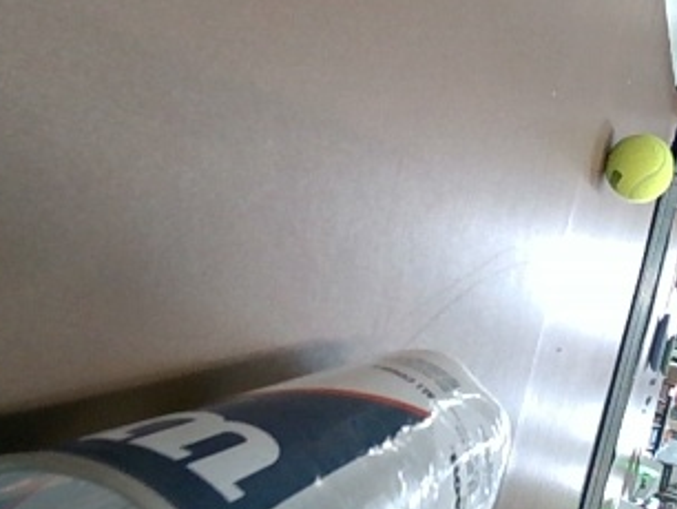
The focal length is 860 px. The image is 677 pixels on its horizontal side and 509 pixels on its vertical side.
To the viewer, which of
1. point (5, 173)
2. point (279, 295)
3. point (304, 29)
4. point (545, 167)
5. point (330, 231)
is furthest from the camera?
point (545, 167)

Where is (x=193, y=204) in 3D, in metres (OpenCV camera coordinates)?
(-0.036, -0.012, 0.224)

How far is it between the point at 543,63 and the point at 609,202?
47.3 cm

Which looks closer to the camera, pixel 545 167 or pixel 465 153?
pixel 465 153

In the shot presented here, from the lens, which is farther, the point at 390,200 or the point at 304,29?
the point at 390,200

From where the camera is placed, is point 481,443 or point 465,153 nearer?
point 481,443

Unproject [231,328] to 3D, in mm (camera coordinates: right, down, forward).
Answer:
(-31, 22, 255)

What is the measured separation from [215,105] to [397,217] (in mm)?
144

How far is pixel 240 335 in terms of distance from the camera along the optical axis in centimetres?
26.0

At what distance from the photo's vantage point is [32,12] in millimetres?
166

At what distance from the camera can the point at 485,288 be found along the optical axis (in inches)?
20.54

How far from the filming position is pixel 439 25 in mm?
352

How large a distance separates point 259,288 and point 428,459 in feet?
0.247

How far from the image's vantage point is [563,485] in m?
1.192

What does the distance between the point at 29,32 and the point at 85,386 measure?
0.079 m

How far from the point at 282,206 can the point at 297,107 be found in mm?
30

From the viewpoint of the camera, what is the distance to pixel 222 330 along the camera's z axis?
250mm

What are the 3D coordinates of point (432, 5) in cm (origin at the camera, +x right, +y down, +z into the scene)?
(3.7, -9.7, 34.0)

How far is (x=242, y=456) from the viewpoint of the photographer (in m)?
0.174

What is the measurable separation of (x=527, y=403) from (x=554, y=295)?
10.0 cm

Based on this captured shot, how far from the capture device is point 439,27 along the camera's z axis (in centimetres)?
35.3

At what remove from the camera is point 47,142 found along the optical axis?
17.6cm

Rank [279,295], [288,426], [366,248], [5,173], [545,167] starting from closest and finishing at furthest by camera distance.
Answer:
[5,173]
[288,426]
[279,295]
[366,248]
[545,167]
